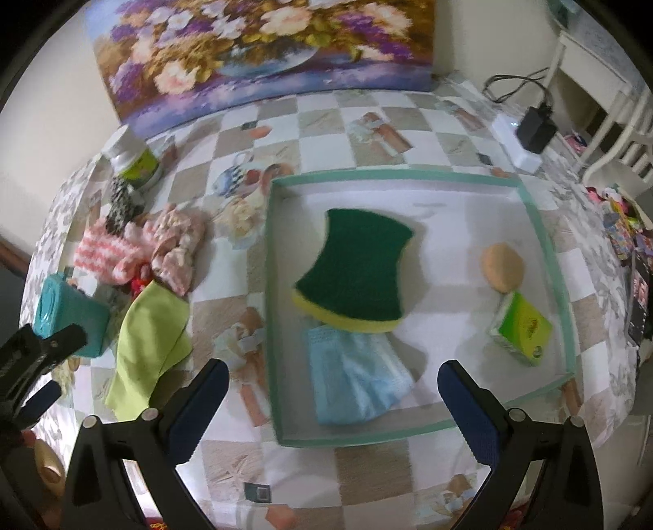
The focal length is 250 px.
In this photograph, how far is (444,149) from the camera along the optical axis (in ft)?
0.88

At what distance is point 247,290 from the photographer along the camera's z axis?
22.1 cm

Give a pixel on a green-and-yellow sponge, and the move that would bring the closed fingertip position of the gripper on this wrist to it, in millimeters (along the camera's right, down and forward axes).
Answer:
[359,269], offset (19, -49, 47)

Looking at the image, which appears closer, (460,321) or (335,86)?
(460,321)

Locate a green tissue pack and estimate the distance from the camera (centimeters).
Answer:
(525, 326), 17.3 centimeters

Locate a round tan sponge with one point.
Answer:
(502,261)

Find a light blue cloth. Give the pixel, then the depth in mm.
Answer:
(355,375), 172 mm

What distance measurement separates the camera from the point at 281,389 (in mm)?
186

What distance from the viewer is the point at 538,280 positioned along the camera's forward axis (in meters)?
0.21

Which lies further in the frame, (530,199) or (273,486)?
(530,199)

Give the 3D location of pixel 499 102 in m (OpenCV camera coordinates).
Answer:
(0.364, -0.399, 0.335)

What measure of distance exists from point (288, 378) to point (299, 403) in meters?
0.02

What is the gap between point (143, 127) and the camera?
0.30 m

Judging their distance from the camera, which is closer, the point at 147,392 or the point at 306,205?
the point at 147,392

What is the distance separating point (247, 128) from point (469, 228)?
0.32 metres

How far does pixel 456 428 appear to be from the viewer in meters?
0.17

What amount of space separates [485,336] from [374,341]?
109mm

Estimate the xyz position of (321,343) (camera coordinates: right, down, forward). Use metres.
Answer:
(-0.007, 0.041, 0.180)

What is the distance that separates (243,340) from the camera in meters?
0.21

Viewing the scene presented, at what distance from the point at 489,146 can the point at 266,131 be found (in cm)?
32.7

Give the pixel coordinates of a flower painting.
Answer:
(265, 49)

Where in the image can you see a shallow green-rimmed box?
[547, 241]

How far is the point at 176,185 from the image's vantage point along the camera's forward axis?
272mm
